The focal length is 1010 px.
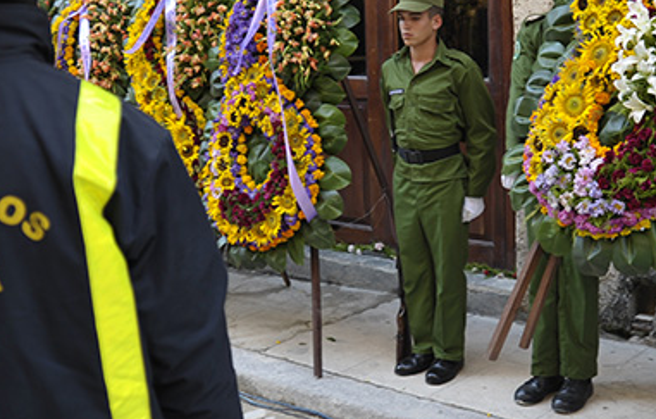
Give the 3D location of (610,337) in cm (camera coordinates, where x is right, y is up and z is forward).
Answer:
(164, -74, 577)

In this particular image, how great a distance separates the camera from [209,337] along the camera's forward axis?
1.81 metres

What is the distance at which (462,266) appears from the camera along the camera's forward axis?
5368 mm

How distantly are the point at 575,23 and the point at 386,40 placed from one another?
2.93 metres

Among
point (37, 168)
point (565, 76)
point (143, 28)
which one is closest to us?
point (37, 168)

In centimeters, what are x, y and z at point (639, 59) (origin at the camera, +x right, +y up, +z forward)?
(125, 60, 395)

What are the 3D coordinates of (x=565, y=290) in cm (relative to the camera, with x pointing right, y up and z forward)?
(114, -39, 479)

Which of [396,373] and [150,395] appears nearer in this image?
[150,395]

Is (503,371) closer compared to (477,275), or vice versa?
(503,371)

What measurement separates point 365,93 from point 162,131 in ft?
18.5

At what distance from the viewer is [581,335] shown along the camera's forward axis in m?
4.71

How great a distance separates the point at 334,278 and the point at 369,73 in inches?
59.7

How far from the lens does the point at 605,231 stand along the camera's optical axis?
4.13 metres

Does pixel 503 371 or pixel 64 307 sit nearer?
pixel 64 307

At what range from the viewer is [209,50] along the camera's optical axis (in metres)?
6.19

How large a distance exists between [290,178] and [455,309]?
1129 mm

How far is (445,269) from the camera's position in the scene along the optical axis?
17.4 feet

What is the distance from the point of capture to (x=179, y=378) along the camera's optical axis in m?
1.80

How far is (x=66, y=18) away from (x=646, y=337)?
4390 millimetres

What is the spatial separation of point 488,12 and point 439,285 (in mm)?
2141

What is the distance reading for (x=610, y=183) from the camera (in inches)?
162

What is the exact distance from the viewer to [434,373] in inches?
208

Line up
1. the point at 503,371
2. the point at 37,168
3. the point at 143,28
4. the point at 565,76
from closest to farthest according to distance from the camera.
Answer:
the point at 37,168, the point at 565,76, the point at 503,371, the point at 143,28
